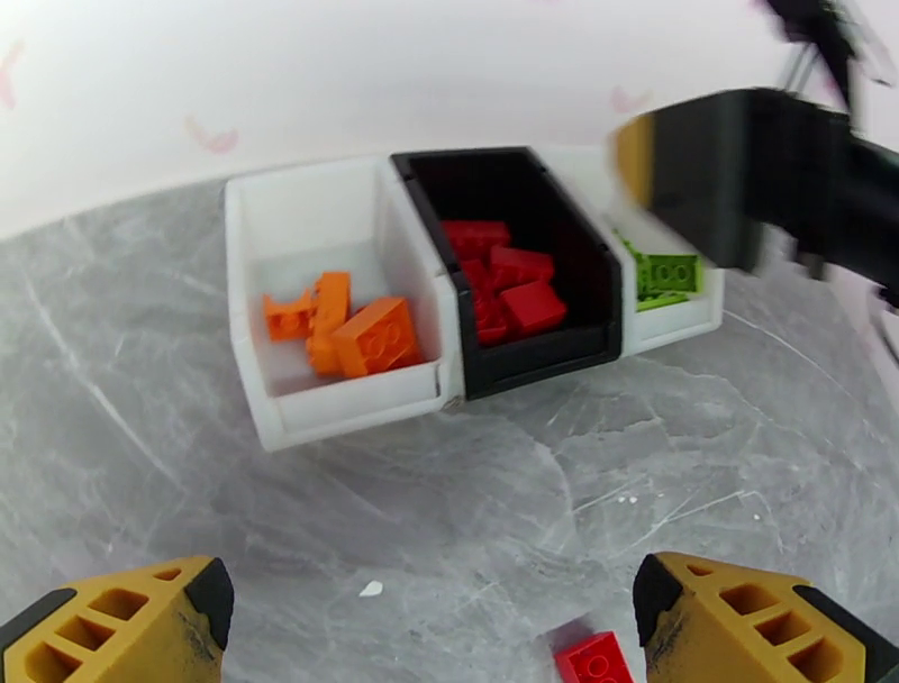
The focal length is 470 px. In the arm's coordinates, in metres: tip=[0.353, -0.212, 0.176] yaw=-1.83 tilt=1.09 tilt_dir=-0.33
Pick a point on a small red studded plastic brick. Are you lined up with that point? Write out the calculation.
Small red studded plastic brick: at (535, 309)
Going straight down, the gripper lands at: (397, 619)
Gap right in the image ≈ 0.085 m
Gap up in the image ≈ 0.193 m
Image right, in the arm's axes = (cos(yaw), sin(yaw)) = (cos(-1.83), sin(-1.83)) = (-0.256, -0.967)
Image up, in the arm's axes = (-sin(yaw), cos(yaw)) = (0.967, -0.256)
Move = gap right * image right + gap up * image up = 0.085 * (-0.256, -0.967) + 0.193 * (0.967, -0.256) = (0.165, -0.132) m
Goal = tip + move = (0.353, -0.212) + (0.165, -0.132) = (0.518, -0.344) m
Distance to move = sqrt(0.165^2 + (-0.132)^2) = 0.211 m
Lined up (within 0.02 m)? 0.211 >= 0.02, so no
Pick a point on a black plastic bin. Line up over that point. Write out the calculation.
Black plastic bin: at (504, 183)
Going straight down, the gripper lands at: (397, 619)
Gap right in the image ≈ 0.072 m
Gap up in the image ≈ 0.315 m
Image right, in the arm's axes = (cos(yaw), sin(yaw)) = (cos(-1.83), sin(-1.83)) = (-0.256, -0.967)
Image up, in the arm's axes = (-sin(yaw), cos(yaw)) = (0.967, -0.256)
Move = gap right * image right + gap up * image up = 0.072 * (-0.256, -0.967) + 0.315 * (0.967, -0.256) = (0.286, -0.150) m
Goal = tip + move = (0.353, -0.212) + (0.286, -0.150) = (0.639, -0.362) m
Distance to move = sqrt(0.286^2 + (-0.150)^2) = 0.323 m
Already lined up (within 0.02 m)? 0.323 >= 0.02, so no
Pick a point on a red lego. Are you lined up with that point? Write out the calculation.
Red lego: at (472, 238)
Going straight down, the gripper lands at: (397, 619)
Gap right in the image ≈ 0.045 m
Gap up in the image ≈ 0.258 m
Image right, in the arm's axes = (cos(yaw), sin(yaw)) = (cos(-1.83), sin(-1.83)) = (-0.256, -0.967)
Image up, in the arm's axes = (-sin(yaw), cos(yaw)) = (0.967, -0.256)
Move = gap right * image right + gap up * image up = 0.045 * (-0.256, -0.967) + 0.258 * (0.967, -0.256) = (0.238, -0.110) m
Goal = tip + move = (0.353, -0.212) + (0.238, -0.110) = (0.591, -0.322) m
Distance to move = sqrt(0.238^2 + (-0.110)^2) = 0.262 m
Lined up (within 0.02 m)? 0.262 >= 0.02, so no
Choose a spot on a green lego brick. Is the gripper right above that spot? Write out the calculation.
Green lego brick: at (675, 273)
Going straight down, the gripper lands at: (397, 619)
Gap right in the image ≈ 0.214 m
Gap up in the image ≈ 0.239 m
Image right, in the arm's axes = (cos(yaw), sin(yaw)) = (cos(-1.83), sin(-1.83)) = (-0.256, -0.967)
Image up, in the arm's axes = (-sin(yaw), cos(yaw)) = (0.967, -0.256)
Move = gap right * image right + gap up * image up = 0.214 * (-0.256, -0.967) + 0.239 * (0.967, -0.256) = (0.176, -0.268) m
Goal = tip + move = (0.353, -0.212) + (0.176, -0.268) = (0.529, -0.480) m
Distance to move = sqrt(0.176^2 + (-0.268)^2) = 0.321 m
Lined up (within 0.02 m)? 0.321 >= 0.02, so no
